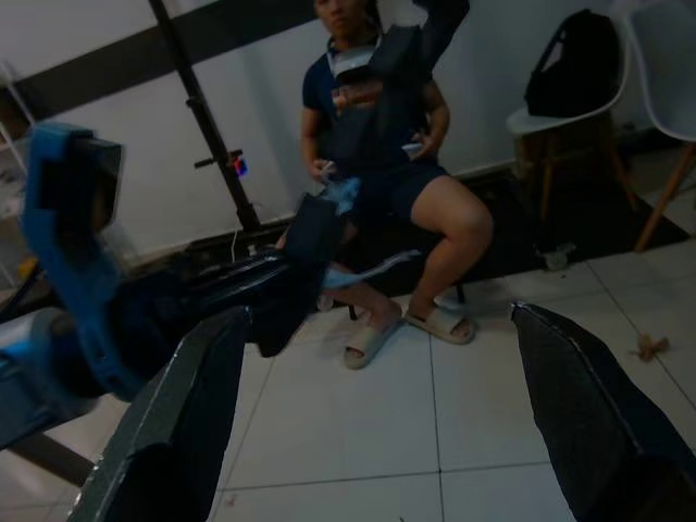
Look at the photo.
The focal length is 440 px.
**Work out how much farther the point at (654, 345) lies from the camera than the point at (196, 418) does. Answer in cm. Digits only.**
93.9

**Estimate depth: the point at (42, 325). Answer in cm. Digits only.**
19.7

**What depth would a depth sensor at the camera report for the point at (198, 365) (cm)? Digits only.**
7.8

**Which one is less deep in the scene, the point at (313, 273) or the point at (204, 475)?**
point at (204, 475)

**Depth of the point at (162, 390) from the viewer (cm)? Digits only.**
7.3

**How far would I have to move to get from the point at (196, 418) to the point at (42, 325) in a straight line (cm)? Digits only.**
16.6

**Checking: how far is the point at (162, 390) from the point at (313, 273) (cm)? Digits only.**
14.8

